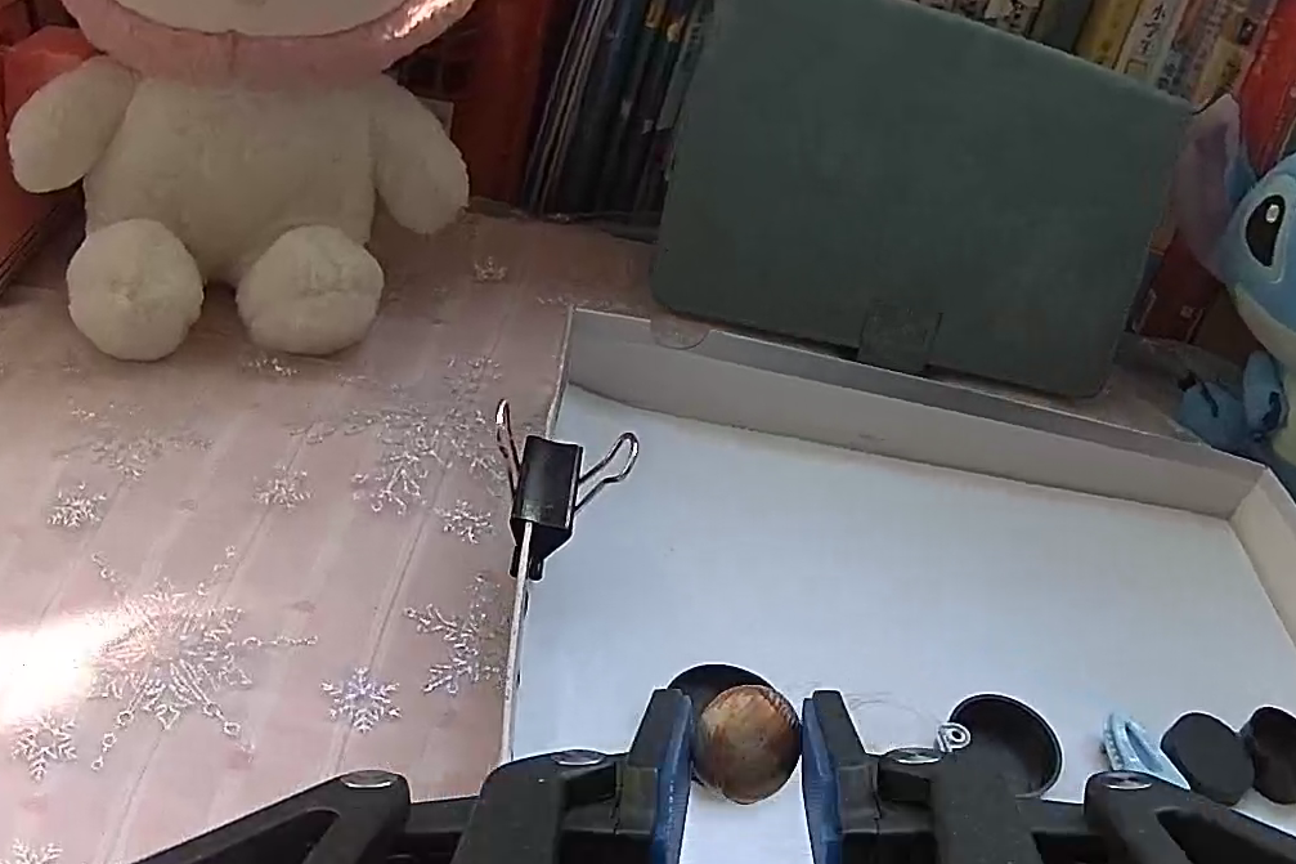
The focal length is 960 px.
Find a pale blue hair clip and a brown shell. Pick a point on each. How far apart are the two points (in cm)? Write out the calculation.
Pale blue hair clip: at (1131, 744), depth ≈ 25.9 cm
Brown shell: at (749, 756), depth ≈ 15.2 cm
Difference across the image ≈ 11.6 cm
Depth difference = 25.9 − 15.2 = 10.7 cm
Total distance = √(difference across the image² + depth difference²) = √(11.6² + 10.7²) = 15.8 cm
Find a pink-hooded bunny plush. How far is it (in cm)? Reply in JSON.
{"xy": [242, 16], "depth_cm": 23.5}
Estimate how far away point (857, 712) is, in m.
0.253
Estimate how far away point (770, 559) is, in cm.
29.1
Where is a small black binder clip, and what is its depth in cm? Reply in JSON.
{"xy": [551, 496], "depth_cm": 23.4}
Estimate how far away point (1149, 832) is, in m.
0.084
